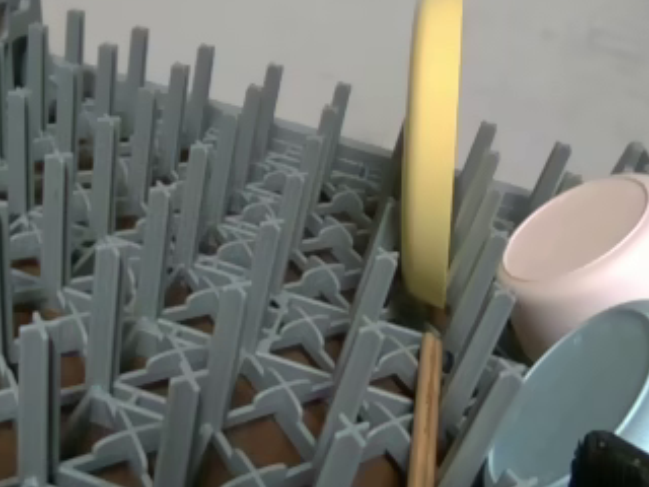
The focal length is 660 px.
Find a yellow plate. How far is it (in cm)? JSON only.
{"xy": [437, 35], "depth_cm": 28.9}
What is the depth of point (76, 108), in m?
0.48
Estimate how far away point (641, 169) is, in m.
0.45
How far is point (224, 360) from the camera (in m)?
0.27
